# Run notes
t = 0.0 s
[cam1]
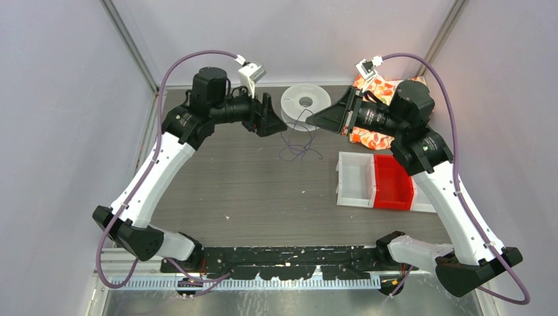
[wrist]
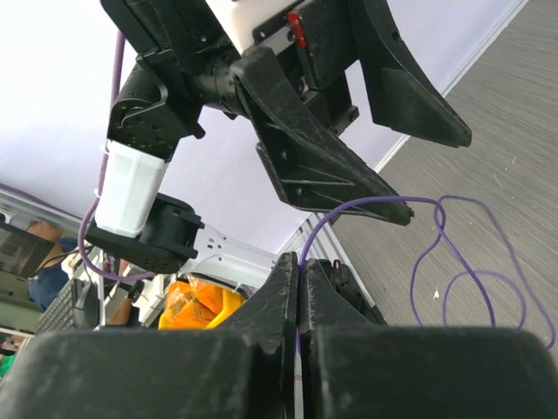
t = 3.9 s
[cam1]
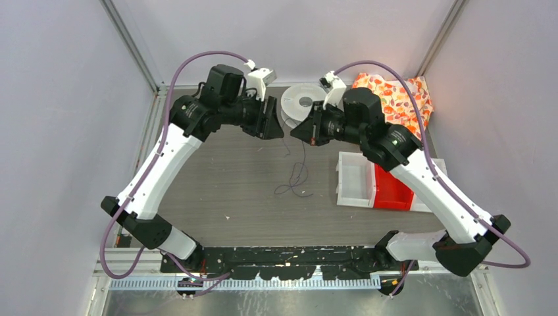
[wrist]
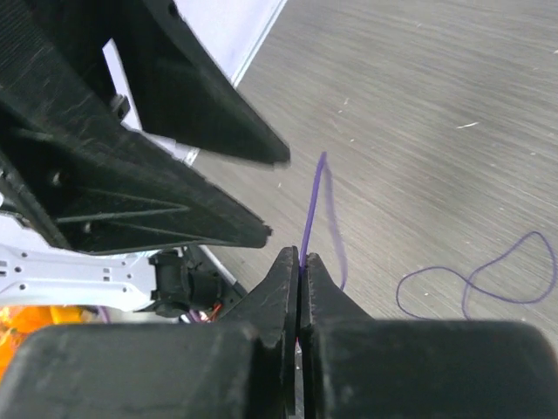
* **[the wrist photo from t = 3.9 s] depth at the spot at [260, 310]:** 8.7 centimetres.
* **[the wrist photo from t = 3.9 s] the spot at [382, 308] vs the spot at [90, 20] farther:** The spot at [382, 308].
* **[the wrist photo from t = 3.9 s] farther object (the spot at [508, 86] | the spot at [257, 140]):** The spot at [508, 86].
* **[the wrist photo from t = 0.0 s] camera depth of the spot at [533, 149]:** 55.0 centimetres.
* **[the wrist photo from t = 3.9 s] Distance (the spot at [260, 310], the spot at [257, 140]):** 10.6 centimetres.
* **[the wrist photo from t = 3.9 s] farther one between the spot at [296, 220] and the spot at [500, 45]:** The spot at [296, 220].
